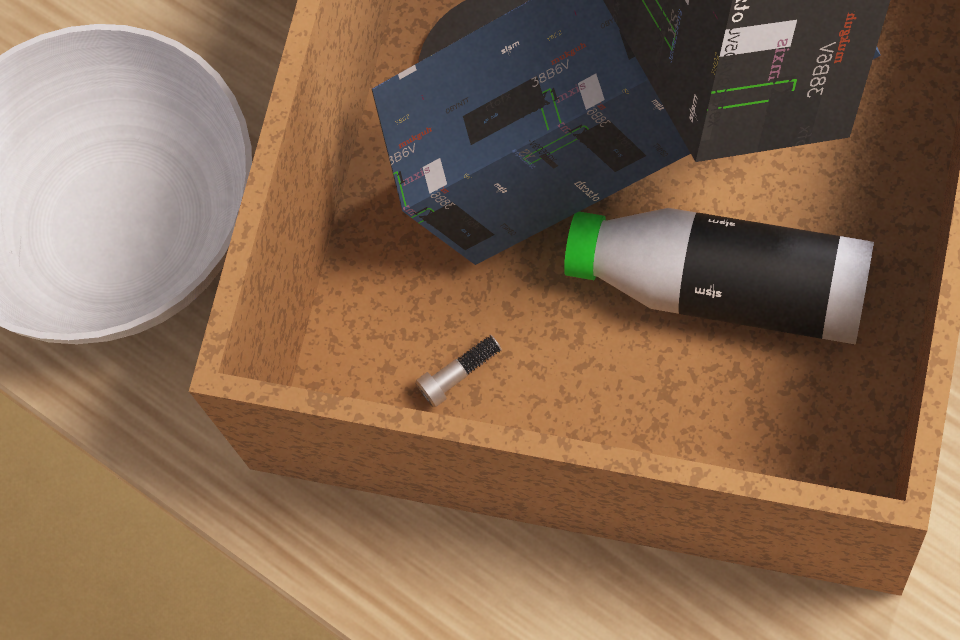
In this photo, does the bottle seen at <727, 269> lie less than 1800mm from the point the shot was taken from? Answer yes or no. Yes.
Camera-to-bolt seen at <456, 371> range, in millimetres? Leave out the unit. 955
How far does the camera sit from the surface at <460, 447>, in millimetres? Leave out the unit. 841
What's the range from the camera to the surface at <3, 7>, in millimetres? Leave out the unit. 1062
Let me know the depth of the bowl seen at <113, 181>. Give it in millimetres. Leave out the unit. 1018
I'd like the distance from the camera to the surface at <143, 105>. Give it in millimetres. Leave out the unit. 1014
